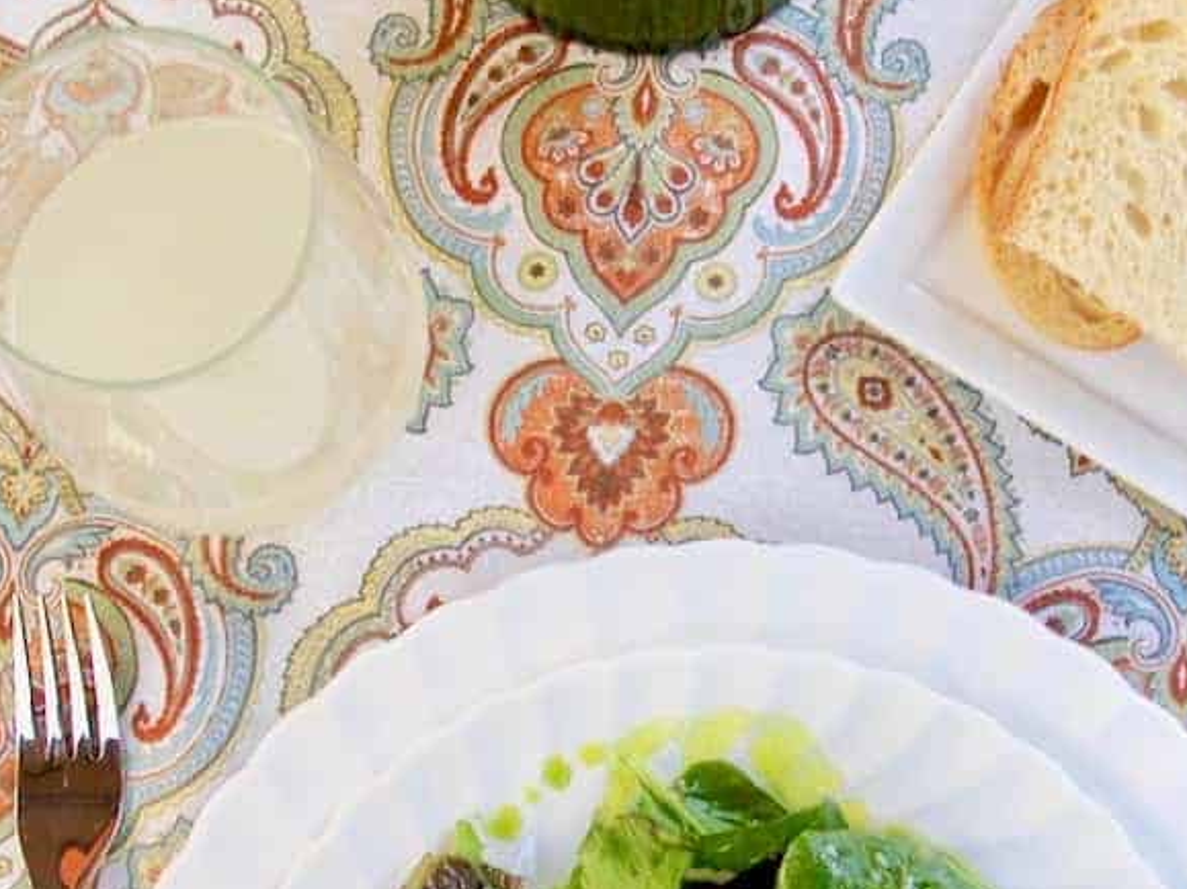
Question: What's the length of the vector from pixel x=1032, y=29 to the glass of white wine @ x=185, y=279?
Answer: 0.183 m.

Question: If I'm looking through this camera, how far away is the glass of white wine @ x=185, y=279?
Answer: 0.592 m.

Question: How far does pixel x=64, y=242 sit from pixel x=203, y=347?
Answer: 0.037 m.

